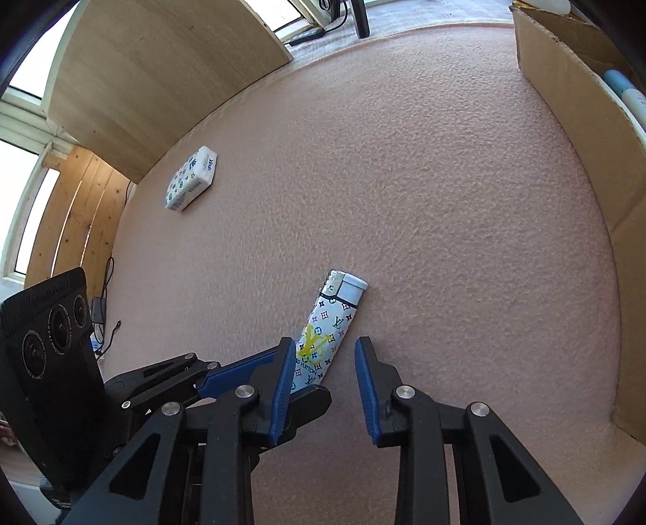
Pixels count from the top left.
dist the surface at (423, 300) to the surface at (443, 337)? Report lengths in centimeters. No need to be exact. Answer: about 2 cm
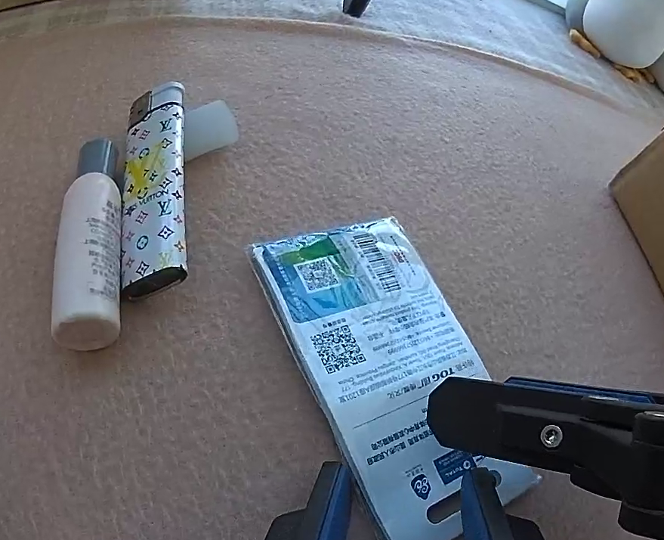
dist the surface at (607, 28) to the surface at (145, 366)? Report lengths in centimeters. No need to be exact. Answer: about 51 cm
